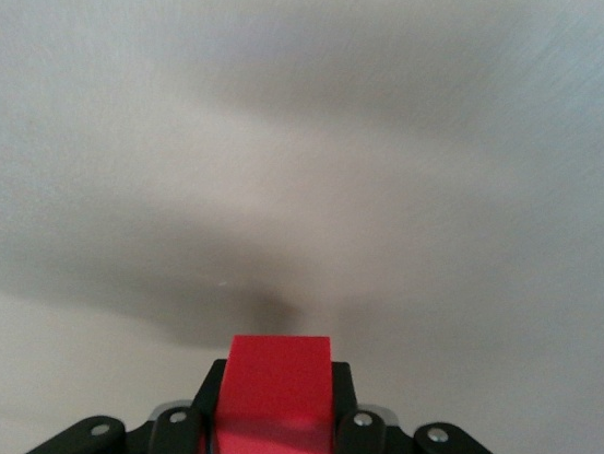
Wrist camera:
[request] Figure out whether the surface at (243, 440) or the surface at (435, 144) is nearer the camera.
[reply] the surface at (243, 440)
[request] The red cube near (276, 408) — depth in cm?
[reply] about 11.6 cm
[request] Compute the depth of the surface at (540, 335) in camera coordinates. Give it in cm.
[reply] about 16.8 cm
[request] How far does the camera sit from the surface at (33, 351) in cm?
[reply] about 18.9 cm
[request] Work out how far the surface at (596, 301) is from the camera's viewpoint. Give it in cm.
[reply] about 15.8 cm
[request] Tell which is farther away: the surface at (456, 71) or the surface at (591, 352).
[reply] the surface at (591, 352)
[request] How far apart are the surface at (591, 352) and the red cube near (276, 408) in real space, point to point in cm?
[reply] about 13.7 cm
